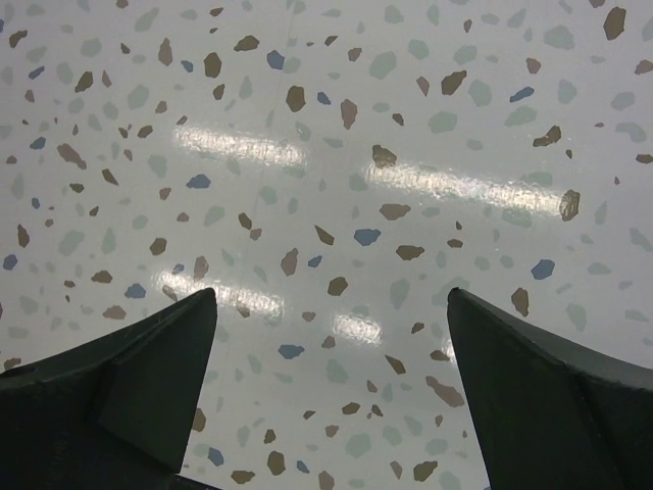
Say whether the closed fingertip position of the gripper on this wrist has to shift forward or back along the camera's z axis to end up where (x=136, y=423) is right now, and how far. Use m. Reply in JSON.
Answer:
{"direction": "back", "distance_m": 0.060}

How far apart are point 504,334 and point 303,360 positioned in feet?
0.713

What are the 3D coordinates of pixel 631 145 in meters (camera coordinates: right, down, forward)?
(0.191, -0.068, 0.256)

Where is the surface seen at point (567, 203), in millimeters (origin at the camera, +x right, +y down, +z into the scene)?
(155, -32, 264)

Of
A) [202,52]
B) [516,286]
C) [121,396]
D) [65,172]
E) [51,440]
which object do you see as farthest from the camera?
[65,172]

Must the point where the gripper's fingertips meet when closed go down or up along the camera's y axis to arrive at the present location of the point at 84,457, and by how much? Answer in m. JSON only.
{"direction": "down", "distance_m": 0.019}

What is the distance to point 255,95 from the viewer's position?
29.6cm

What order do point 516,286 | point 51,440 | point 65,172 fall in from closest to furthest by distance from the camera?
point 51,440
point 516,286
point 65,172

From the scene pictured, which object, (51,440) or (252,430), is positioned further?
(252,430)

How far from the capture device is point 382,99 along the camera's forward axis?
28.1cm

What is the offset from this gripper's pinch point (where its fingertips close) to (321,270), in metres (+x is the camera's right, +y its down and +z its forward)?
(-0.008, -0.004, 0.144)

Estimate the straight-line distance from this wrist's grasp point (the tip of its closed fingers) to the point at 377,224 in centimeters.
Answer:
14.4

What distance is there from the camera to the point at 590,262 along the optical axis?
0.863 ft

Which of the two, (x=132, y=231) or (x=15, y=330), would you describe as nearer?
(x=132, y=231)

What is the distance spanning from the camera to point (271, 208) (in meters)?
0.298

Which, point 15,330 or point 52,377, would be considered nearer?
point 52,377

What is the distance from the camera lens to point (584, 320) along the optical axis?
0.265 meters

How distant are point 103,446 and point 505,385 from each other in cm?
9.0

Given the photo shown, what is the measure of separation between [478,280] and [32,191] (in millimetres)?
363

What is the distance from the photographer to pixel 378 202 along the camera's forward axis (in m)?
0.285

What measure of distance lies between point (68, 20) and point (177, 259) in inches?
8.38

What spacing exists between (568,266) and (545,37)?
0.153 m

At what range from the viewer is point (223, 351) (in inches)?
12.14

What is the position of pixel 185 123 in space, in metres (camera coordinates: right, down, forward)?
(-0.115, -0.098, 0.306)

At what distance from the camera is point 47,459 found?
2.51 inches

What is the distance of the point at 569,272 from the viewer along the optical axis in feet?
0.870

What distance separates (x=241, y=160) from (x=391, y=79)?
0.123 metres
